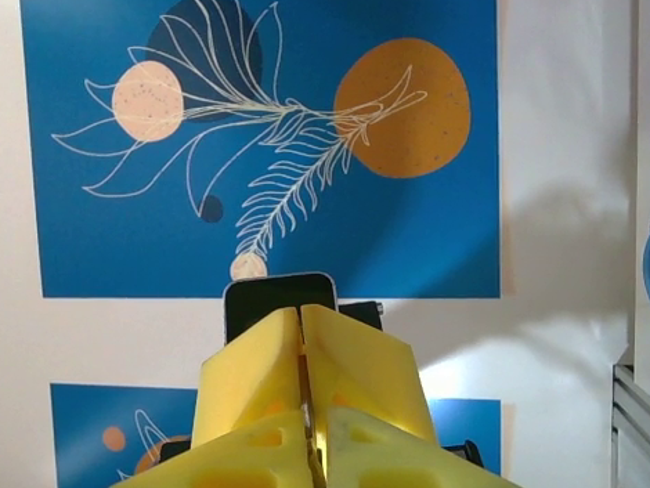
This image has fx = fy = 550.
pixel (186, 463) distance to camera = 7.2 centimeters
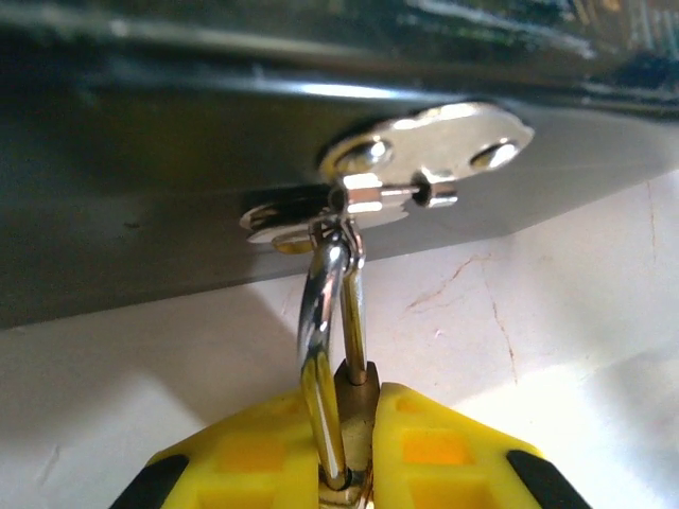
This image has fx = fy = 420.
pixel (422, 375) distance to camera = 12.6 centimeters
